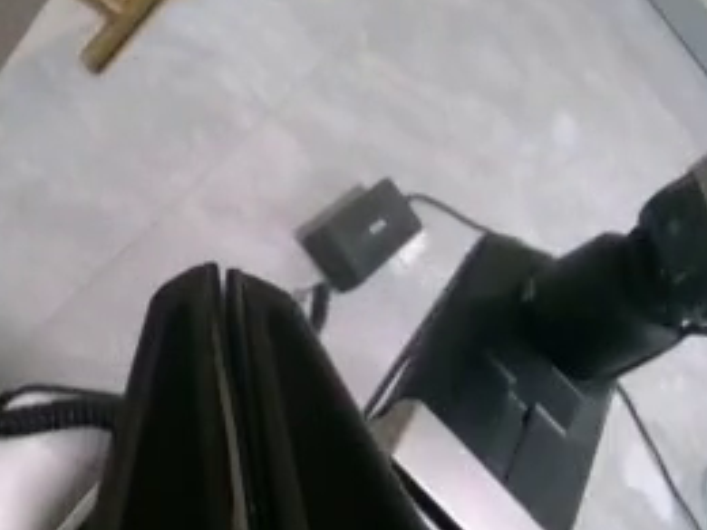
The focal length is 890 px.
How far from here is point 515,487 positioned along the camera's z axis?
50.3 cm

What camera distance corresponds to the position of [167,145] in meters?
1.105

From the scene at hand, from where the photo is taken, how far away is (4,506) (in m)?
0.548

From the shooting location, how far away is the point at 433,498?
0.459 m

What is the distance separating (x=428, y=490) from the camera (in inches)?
18.04

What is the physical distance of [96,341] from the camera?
94.1 cm

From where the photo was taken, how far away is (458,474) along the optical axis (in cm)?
47.7

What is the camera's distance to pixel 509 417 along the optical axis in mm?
530

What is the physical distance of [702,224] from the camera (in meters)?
0.516
